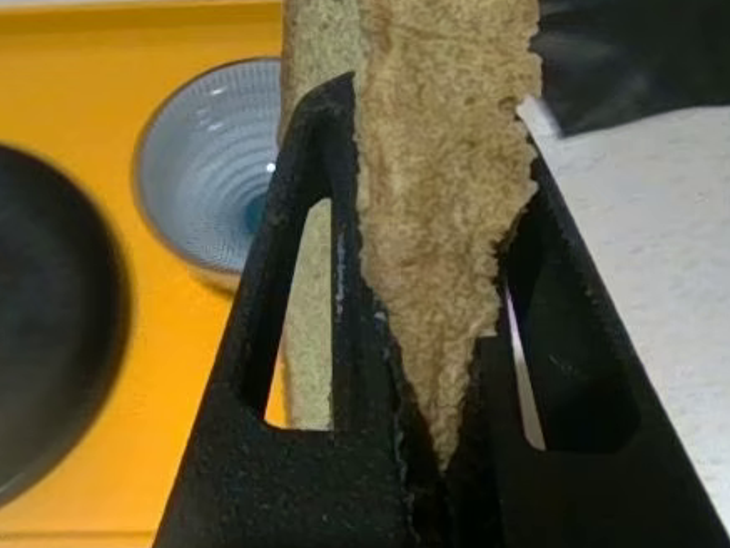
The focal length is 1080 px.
Query: What's the range from the camera to pixel x=106, y=34?
[A] 0.583 m
[B] 0.163 m
[C] 1.102 m
[D] 0.309 m
Result: A
Query: I'm checking: pixel x=86, y=331 further than 0.38 m from the camera?
[A] Yes
[B] No
Result: A
Query: What is the distance between the camera and pixel x=722, y=87?
[A] 1.928 m
[B] 0.307 m
[C] 0.566 m
[D] 1.045 m
Result: C
Query: Where along the depth axis is pixel x=632, y=54, counting from the camera?
[A] 0.578 m
[B] 1.129 m
Result: A
Query: Distance of pixel x=187, y=365 from the lens?
[A] 0.255 m
[B] 0.505 m
Result: B
Query: What's the distance from my viewpoint to pixel x=117, y=47?
[A] 0.584 m
[B] 0.282 m
Result: A
Query: How much distance separates the camera from pixel x=615, y=45?
[A] 1.106 m
[B] 0.581 m
Result: B
